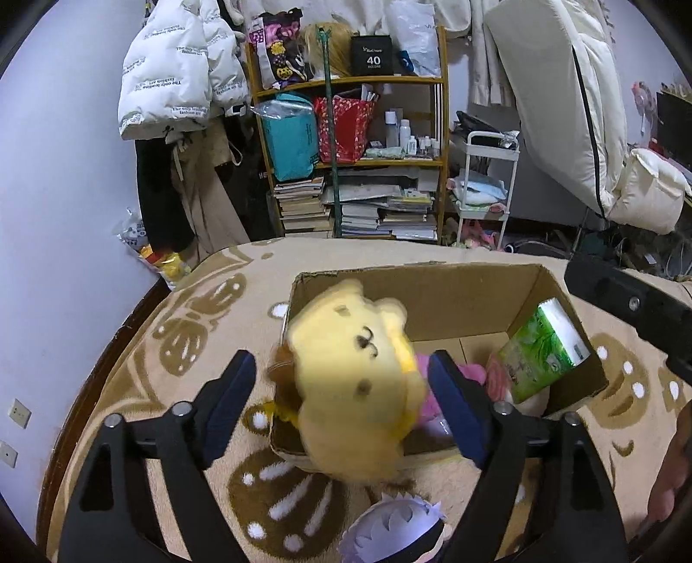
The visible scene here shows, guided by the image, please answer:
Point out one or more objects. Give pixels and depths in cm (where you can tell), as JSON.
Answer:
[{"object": "yellow bear plush", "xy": [359, 381], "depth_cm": 9.0}, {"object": "cluttered wooden shelf", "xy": [355, 160], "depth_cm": 91.0}, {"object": "white-haired plush doll", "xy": [398, 533]}, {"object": "white cart", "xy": [485, 191], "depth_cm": 80.7}, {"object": "open cardboard box", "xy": [454, 295], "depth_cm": 23.7}, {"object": "green tissue pack", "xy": [541, 351], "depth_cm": 14.4}]

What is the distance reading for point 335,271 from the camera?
218 millimetres

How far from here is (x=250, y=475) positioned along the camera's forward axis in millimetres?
187

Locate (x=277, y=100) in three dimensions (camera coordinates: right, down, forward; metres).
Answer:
(-0.228, -0.641, 0.762)

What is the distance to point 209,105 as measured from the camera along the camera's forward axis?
1.907ft

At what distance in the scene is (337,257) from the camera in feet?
1.471

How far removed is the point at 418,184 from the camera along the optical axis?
101.6 centimetres

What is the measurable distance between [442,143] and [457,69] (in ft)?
1.456

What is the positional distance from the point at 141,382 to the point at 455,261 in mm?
518

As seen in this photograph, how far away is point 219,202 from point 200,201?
8.2 centimetres

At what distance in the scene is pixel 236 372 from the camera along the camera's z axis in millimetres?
92

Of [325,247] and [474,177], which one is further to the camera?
[474,177]

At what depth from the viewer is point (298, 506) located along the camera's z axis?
0.555 ft

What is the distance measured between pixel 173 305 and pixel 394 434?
0.439 m

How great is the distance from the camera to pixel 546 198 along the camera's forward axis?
1086 mm

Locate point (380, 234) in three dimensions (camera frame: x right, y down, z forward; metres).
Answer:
(0.160, -0.201, 1.095)

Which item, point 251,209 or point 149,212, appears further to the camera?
point 251,209

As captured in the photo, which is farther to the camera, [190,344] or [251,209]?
[251,209]
